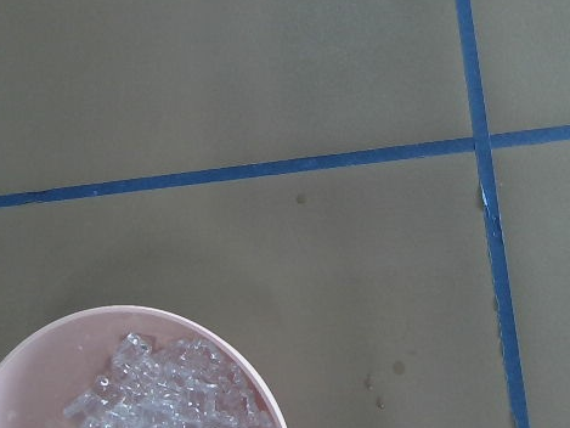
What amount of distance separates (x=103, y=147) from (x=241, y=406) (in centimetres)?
22.7

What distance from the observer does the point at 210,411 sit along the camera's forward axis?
1.163 feet

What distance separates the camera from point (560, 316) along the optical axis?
37.1 centimetres

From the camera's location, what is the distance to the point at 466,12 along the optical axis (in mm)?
411

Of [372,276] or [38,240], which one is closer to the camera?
[372,276]

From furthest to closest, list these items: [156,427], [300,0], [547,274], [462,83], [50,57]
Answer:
[50,57] > [300,0] > [462,83] > [547,274] > [156,427]

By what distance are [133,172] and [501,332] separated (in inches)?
11.47

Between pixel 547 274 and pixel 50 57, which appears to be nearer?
pixel 547 274

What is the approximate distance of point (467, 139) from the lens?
0.397 meters

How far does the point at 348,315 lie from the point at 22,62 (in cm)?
33.8

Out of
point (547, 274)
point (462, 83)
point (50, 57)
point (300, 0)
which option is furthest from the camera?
point (50, 57)

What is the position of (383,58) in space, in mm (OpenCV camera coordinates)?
(73, -115, 416)

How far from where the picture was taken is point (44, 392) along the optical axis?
36.7 centimetres

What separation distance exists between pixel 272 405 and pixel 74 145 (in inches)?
10.59

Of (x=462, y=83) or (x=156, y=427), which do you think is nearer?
(x=156, y=427)

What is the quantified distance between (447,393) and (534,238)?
0.390ft

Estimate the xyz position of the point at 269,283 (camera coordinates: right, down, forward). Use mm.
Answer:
(-11, 51, 406)

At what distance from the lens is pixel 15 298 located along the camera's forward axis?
0.437 metres

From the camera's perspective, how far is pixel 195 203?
0.424 metres

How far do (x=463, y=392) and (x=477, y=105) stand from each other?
19.8 cm

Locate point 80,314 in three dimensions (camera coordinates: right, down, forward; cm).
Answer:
(-11.8, 5.8, 32.2)

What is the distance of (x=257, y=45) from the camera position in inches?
17.11

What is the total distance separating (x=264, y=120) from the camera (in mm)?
425
